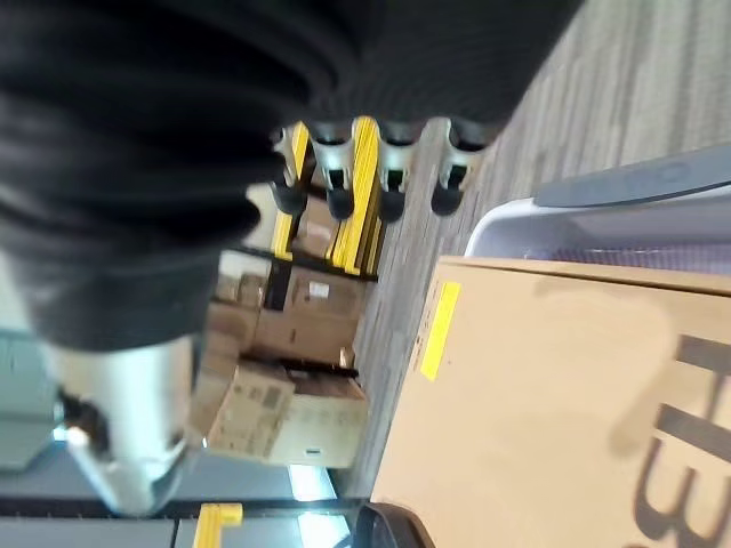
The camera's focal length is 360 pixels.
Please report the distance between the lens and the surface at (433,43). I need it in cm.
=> 7.1
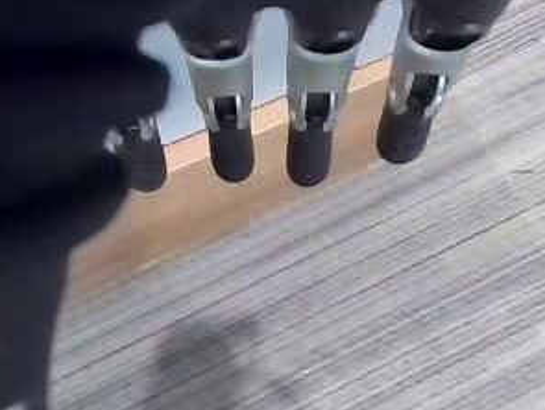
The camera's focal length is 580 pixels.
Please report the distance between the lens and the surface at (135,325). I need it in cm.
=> 57.4
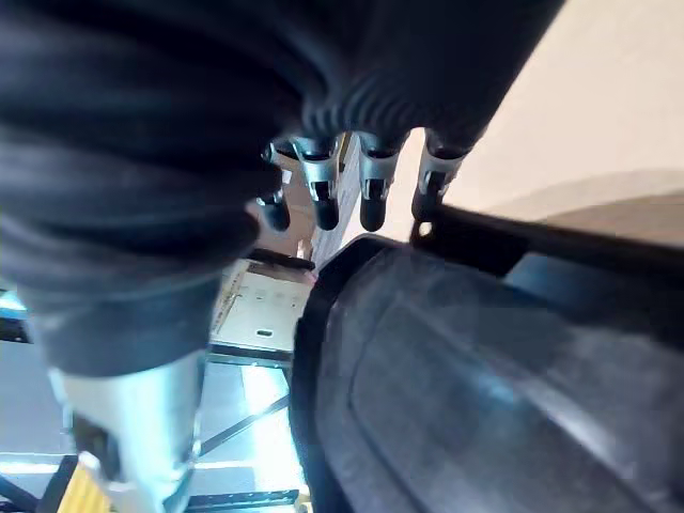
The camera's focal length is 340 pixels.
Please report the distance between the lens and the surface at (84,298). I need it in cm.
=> 5.8
